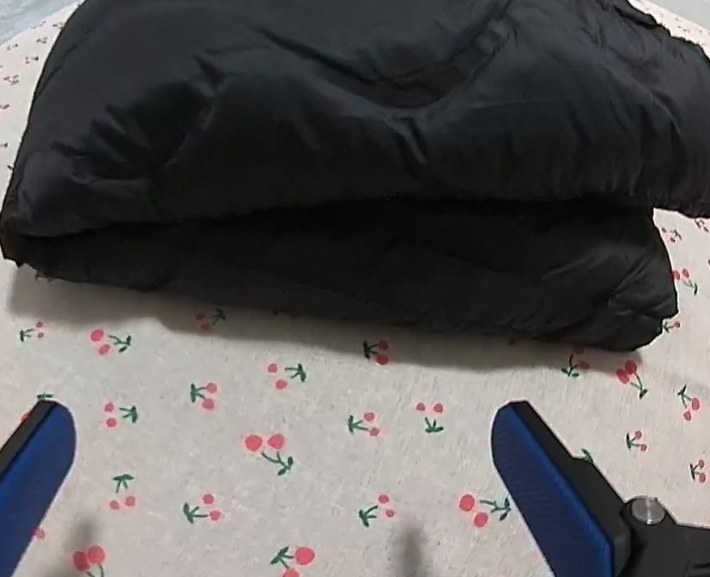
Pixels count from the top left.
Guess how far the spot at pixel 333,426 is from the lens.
139 mm
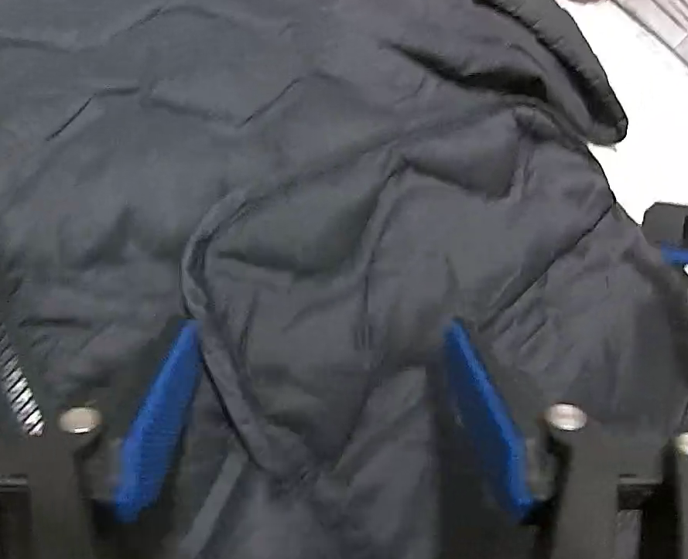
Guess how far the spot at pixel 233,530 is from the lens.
109 mm
